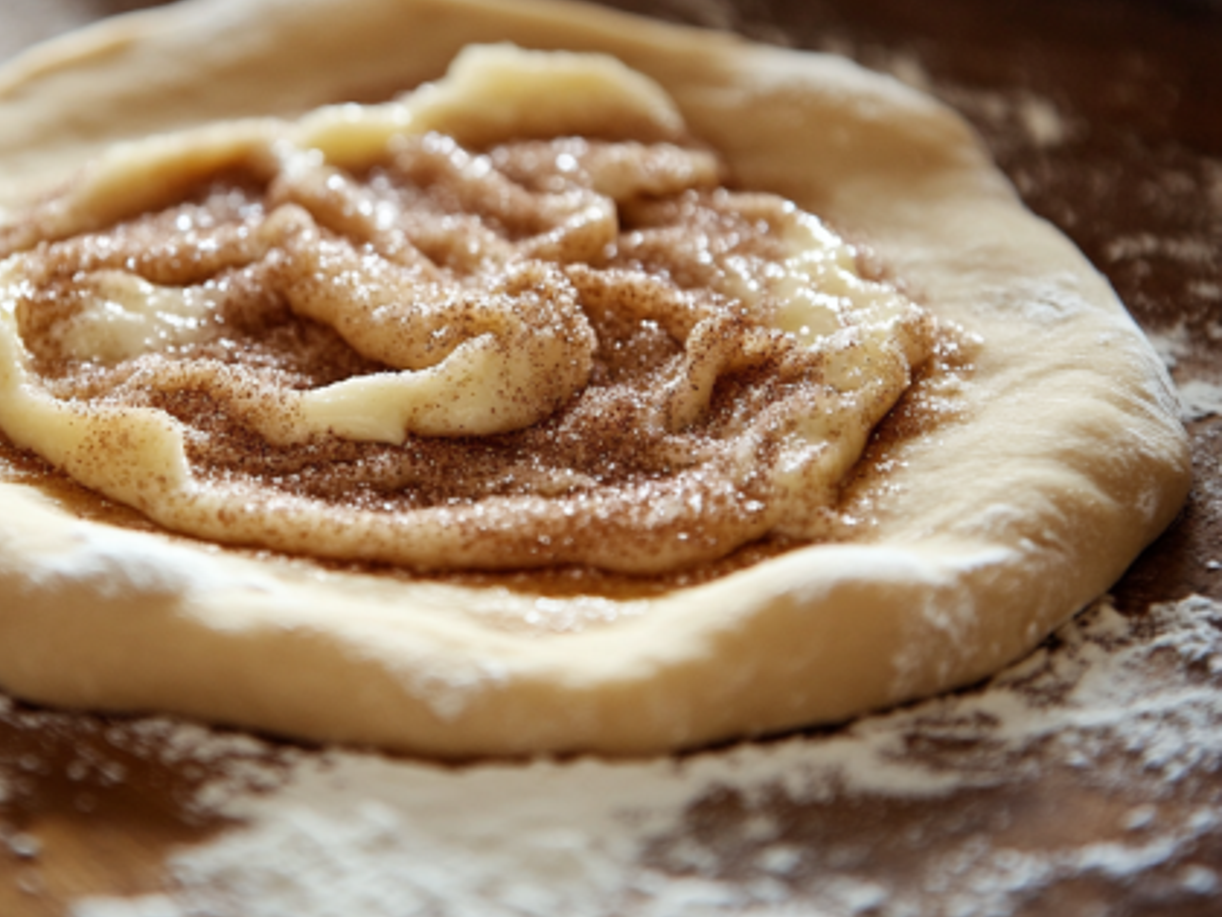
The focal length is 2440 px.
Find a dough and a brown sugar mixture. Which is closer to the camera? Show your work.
Dough: at (391, 633), depth ~ 28.7 cm
Brown sugar mixture: at (475, 353), depth ~ 31.6 cm
Depths: 28.7 < 31.6
Closer to the camera: dough
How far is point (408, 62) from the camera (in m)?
0.386
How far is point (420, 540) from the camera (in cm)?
30.2
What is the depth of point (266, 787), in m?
0.283
